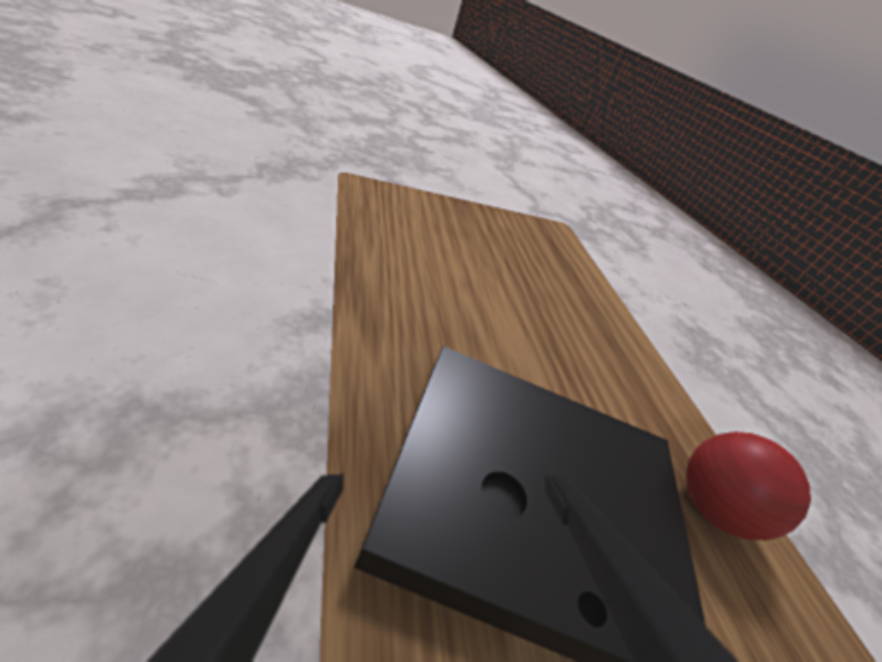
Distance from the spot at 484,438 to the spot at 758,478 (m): 0.137
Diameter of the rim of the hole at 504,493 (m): 0.023
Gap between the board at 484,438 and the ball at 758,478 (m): 0.008
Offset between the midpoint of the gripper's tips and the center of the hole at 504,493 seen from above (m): 0.056
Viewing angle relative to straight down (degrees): 51
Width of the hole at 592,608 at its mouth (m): 0.013
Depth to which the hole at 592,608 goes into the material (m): 0.008
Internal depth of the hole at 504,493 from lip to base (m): 0.006
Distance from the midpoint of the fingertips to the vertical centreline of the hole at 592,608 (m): 0.080
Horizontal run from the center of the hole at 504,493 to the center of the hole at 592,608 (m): 0.055
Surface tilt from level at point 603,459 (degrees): 0
